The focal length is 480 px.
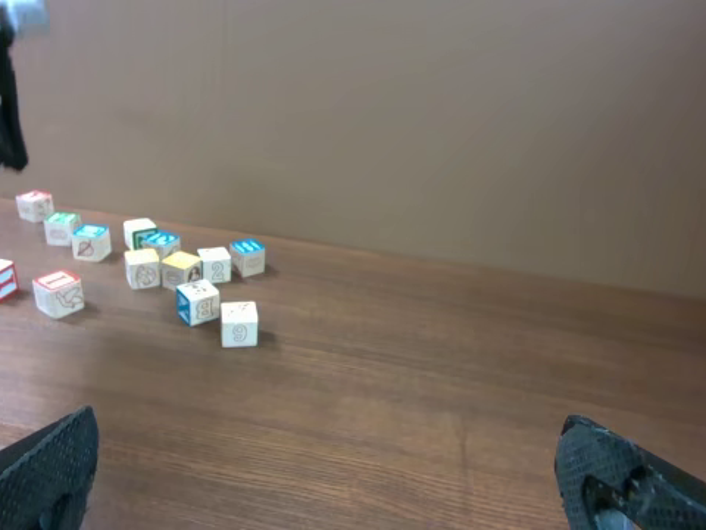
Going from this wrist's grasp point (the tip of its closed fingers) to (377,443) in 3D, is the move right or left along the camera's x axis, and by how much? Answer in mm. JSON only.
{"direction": "right", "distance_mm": 22}

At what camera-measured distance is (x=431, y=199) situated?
1.994ft

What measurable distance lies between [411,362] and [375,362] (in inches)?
1.27

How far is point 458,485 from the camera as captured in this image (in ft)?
1.028

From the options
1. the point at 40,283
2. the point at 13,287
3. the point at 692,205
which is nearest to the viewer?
the point at 40,283

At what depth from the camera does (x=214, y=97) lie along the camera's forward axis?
1.879 feet

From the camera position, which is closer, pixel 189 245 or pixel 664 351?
pixel 664 351

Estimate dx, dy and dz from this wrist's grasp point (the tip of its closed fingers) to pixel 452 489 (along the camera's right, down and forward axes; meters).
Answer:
(0.069, 0.110, 0.216)

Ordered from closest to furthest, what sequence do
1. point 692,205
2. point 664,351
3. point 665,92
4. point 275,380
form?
point 275,380 < point 664,351 < point 665,92 < point 692,205

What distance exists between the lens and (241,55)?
0.550m

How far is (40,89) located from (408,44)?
1.517ft

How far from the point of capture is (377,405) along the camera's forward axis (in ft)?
1.220

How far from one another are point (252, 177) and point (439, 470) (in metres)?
0.428

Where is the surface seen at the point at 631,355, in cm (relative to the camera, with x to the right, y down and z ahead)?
(27.6, 9.0, 48.7)

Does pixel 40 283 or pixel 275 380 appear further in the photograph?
pixel 40 283

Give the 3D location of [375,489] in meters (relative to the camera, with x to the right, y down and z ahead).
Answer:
(0.014, 0.142, 0.302)

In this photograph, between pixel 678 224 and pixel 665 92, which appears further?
pixel 678 224

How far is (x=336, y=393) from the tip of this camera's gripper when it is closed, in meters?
0.291

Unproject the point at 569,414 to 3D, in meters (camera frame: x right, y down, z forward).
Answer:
(0.174, 0.120, 0.393)

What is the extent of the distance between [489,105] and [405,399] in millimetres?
357

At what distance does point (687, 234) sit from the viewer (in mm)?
600

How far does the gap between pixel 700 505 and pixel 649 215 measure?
0.623m

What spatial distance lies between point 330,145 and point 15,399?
417 millimetres

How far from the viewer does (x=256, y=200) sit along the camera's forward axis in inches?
24.67

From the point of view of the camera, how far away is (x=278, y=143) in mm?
591

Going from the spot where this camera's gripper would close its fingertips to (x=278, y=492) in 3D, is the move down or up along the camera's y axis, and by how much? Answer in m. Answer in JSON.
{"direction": "down", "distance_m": 0.104}

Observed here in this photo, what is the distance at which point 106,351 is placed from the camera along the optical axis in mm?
383
